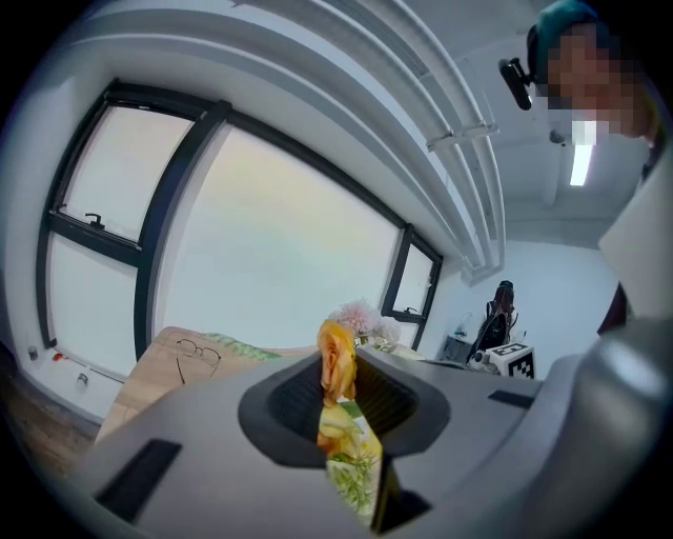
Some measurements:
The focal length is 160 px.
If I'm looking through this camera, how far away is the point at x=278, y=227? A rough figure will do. 82 centimetres.
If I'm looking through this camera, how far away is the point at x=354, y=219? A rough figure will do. 108 centimetres.
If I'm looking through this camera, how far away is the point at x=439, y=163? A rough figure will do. 81 centimetres.
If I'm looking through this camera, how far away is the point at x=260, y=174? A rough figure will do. 72 centimetres.
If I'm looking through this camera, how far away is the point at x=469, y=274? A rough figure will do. 198 centimetres.
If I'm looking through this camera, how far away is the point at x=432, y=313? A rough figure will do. 167 centimetres.
